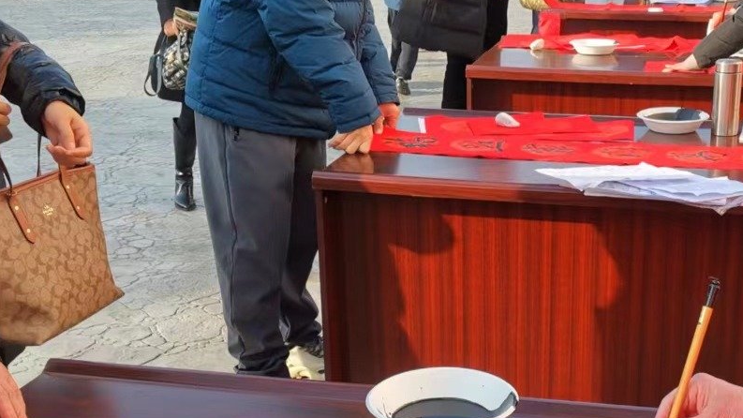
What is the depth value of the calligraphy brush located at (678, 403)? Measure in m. about 1.73 metres
